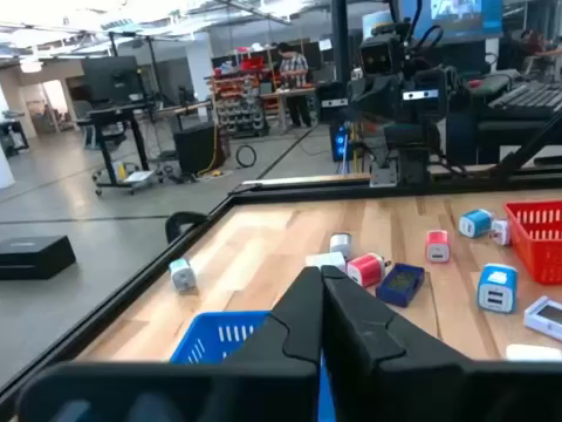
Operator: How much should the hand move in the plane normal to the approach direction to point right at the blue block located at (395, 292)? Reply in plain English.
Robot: It's 0.105 m right and 0.159 m down in the gripper's frame.
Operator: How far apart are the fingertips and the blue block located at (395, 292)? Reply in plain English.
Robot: It measures 0.317 m.
